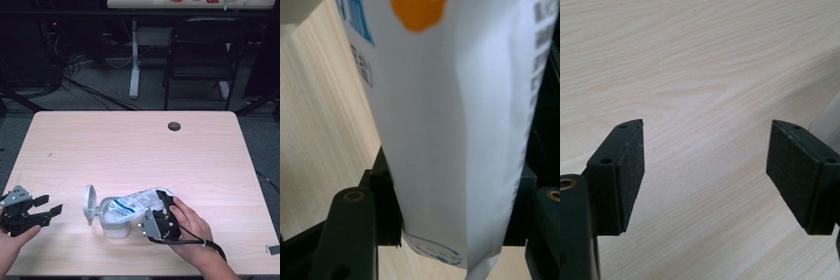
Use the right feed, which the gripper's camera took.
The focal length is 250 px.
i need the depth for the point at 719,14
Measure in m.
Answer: Approx. 0.32 metres.
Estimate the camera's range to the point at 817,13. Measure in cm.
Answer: Approx. 36 centimetres.
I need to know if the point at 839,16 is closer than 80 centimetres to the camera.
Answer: Yes.
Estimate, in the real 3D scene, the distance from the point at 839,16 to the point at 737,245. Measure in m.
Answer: Approx. 0.36 metres.
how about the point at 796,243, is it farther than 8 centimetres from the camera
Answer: Yes.
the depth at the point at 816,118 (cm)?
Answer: Approx. 22 centimetres.
